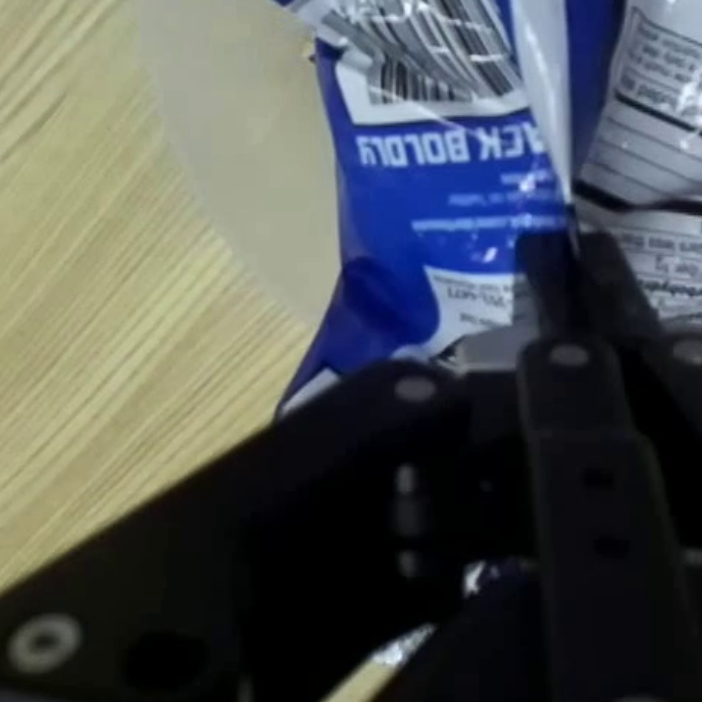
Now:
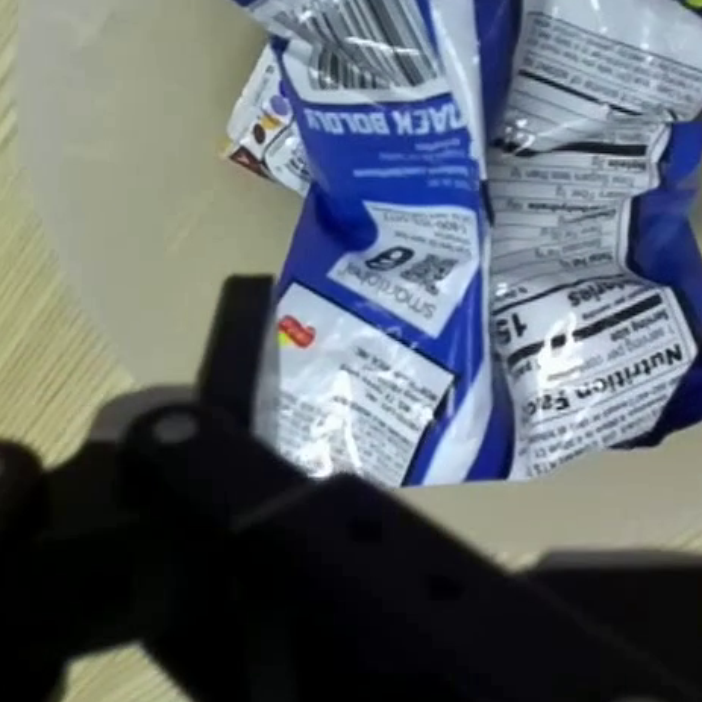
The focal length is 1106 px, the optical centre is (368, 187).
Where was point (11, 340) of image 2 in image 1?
[90, 217]
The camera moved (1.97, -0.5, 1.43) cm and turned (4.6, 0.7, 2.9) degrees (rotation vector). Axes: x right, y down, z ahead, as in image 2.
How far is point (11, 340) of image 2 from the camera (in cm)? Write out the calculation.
In image 1: (90, 217)
Lens distortion: small
Corrected for the turn = (90, 217) rotated by (-4.6, -0.7, -2.9) degrees = (78, 321)
Disparity in x = 78 − 11 = 67 px
Pixels from centre = 78 − 368 = -290 px
Depth = (focal length × move right − pixels from centre × move ahead) ÷ disparity = (1106 × 1.97 − (-290) × 1.43) ÷ 67 = (2178.82 − (-414.7)) ÷ 67 = 2593.52 ÷ 67 = 38.7 cm
